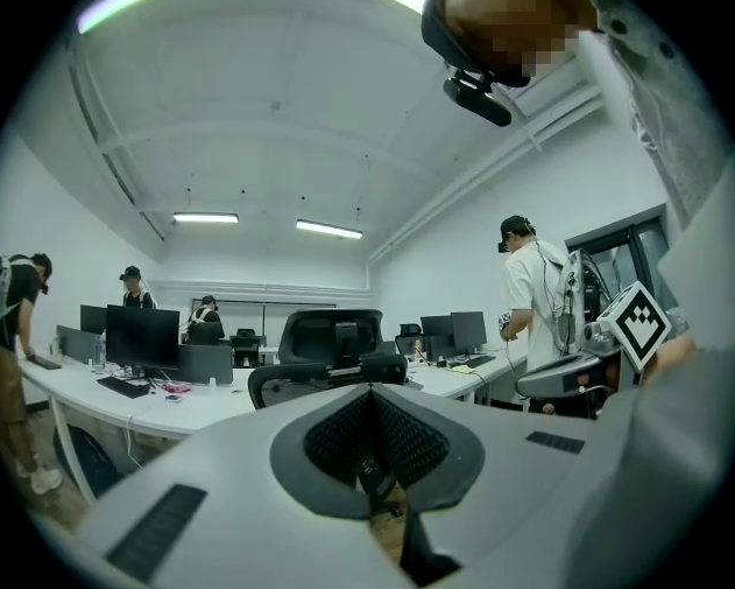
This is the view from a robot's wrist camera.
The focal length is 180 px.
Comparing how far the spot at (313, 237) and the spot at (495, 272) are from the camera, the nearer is the spot at (495, 272).
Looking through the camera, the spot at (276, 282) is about 3.70 m away.
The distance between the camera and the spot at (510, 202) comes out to 1.73 m.
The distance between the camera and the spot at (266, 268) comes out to 3.66 m.
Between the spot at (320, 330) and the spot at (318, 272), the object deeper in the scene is the spot at (318, 272).
